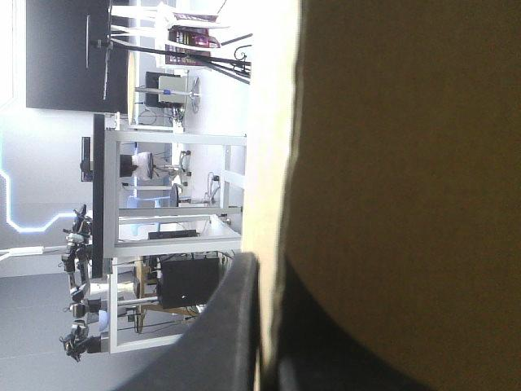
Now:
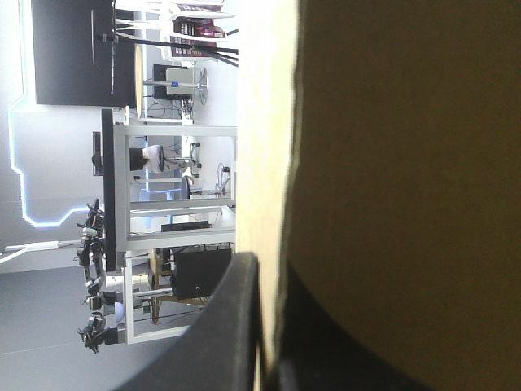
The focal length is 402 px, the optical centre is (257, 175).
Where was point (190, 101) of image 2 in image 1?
[181, 109]
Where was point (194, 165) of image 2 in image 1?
[184, 173]
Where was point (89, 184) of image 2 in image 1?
[76, 190]
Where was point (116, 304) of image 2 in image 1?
[101, 312]
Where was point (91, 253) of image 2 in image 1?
[77, 259]
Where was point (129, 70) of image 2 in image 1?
[121, 76]
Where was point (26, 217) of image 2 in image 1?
[10, 222]
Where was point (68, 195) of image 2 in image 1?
[55, 200]
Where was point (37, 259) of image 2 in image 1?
[20, 264]
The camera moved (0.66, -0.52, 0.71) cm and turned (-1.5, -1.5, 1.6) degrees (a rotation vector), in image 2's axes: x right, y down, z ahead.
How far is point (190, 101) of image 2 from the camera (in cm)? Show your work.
Same point in image 1: (181, 109)
Lens distortion: small
With the camera's turn undone = (181, 109) rotated by (1.5, 1.5, -1.6) degrees = (190, 100)
Disparity in y = 100 - 101 = -1 px, too small to triangulate
Estimated depth: about 511.5 cm
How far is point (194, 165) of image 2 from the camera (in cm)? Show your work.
Same point in image 1: (184, 173)
Lens distortion: small
With the camera's turn undone = (184, 173) rotated by (1.5, 1.5, -1.6) degrees = (195, 164)
Disparity in x = 195 - 194 = 1 px, too small to triangulate
Estimated depth: about 495.4 cm
